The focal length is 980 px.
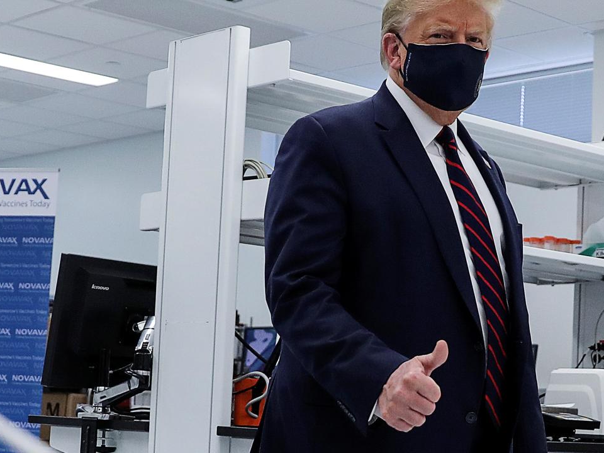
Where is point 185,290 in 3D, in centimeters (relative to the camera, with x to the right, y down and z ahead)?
(-30, 17, 254)

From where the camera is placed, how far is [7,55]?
6631 mm

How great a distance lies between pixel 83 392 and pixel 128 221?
17.7 ft

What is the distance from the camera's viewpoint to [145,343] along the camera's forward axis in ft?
9.41

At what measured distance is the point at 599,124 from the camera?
557 cm

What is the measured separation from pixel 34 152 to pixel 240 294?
3.09 m

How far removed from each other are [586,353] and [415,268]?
2.81 meters

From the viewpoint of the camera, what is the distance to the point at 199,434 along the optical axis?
2.47m

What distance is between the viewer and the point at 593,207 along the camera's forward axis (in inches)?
152

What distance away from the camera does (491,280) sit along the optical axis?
1.31 m

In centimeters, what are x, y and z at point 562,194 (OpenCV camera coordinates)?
(167, -20, 631)

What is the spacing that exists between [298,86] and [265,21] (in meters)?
3.30

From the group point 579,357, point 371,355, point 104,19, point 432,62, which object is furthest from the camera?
point 104,19

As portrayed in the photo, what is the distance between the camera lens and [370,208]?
1269mm

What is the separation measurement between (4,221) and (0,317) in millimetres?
479

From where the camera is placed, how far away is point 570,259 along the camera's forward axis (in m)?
3.17

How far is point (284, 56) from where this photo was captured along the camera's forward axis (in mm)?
2445

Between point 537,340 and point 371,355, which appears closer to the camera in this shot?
point 371,355

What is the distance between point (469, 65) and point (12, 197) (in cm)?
373

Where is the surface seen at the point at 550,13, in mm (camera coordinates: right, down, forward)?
(1376, -1181, 5470)

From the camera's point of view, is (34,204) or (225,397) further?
(34,204)

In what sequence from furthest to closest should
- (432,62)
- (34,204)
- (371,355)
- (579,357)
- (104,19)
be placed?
(104,19)
(34,204)
(579,357)
(432,62)
(371,355)
